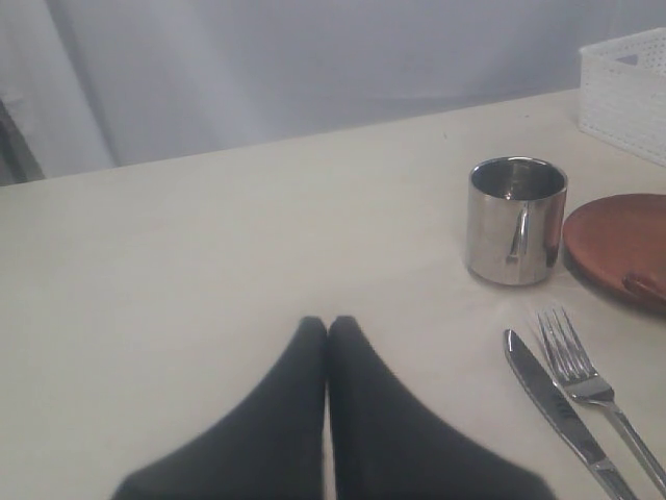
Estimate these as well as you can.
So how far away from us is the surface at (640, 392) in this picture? The surface at (640, 392) sits about 12 inches away.
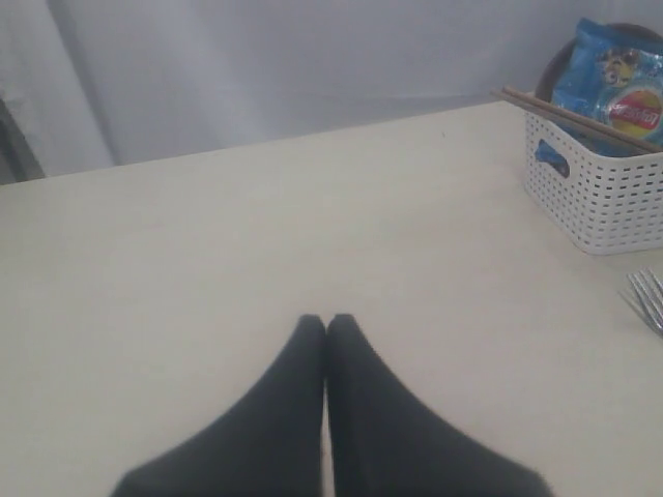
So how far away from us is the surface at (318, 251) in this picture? The surface at (318, 251) sits about 18 inches away.
